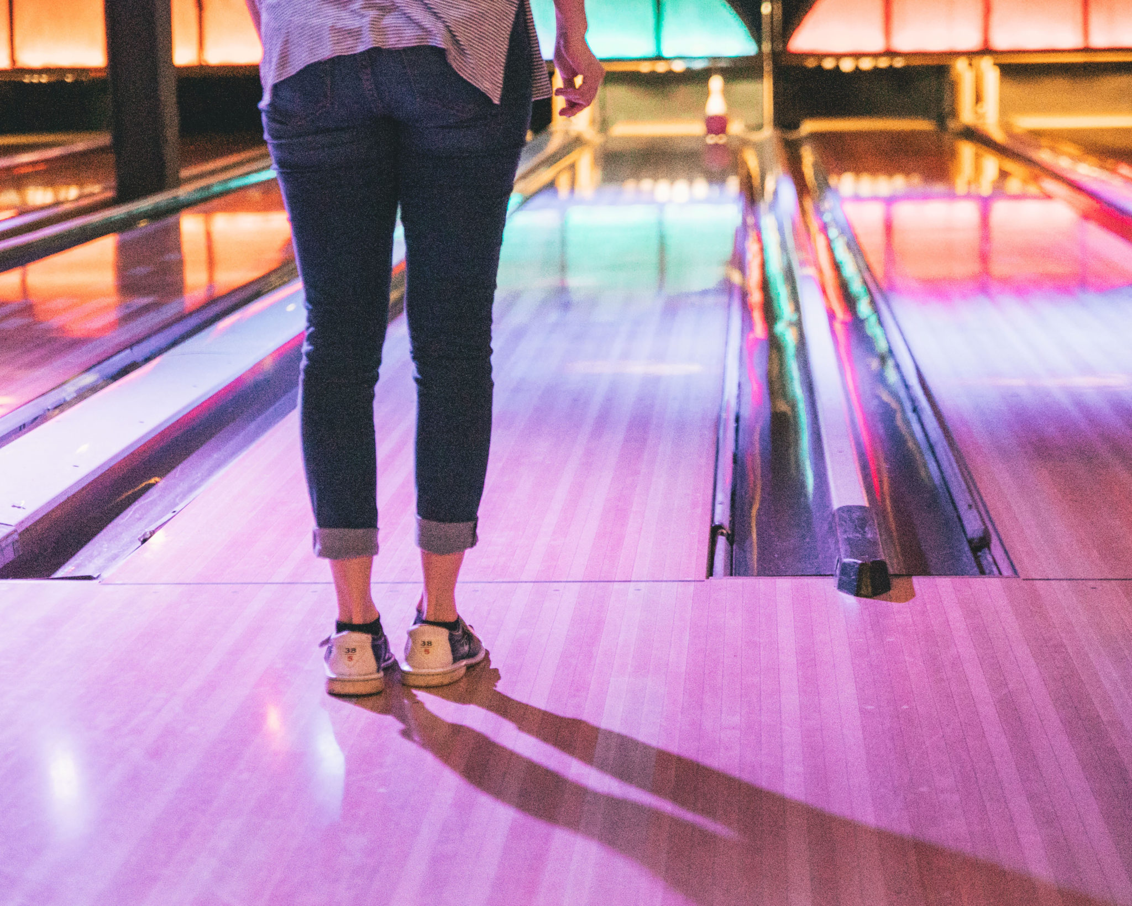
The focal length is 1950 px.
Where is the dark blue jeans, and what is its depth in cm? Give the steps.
Position in the image: (350, 254)
Endpoints: (372, 553), (399, 50)
Span in pixels = √((399 − 372)² + (553 − 50)²) = 504 px
Real span ≈ 76.7 cm
Depth = focal length × real span / span in pixels = 1950 × 76.7 / 504 = 296.8 cm
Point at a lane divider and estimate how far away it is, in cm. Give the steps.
Position in the image: (823, 383)
Endpoints: (769, 135), (870, 593)
Span in pixels = √((870 − 769)² + (593 − 135)²) = 469 px
Real span ≈ 107.9 cm
Depth = focal length × real span / span in pixels = 1950 × 107.9 / 469 = 448.6 cm
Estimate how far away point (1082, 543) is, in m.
3.515
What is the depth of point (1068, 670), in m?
3.067
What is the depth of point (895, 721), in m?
2.957
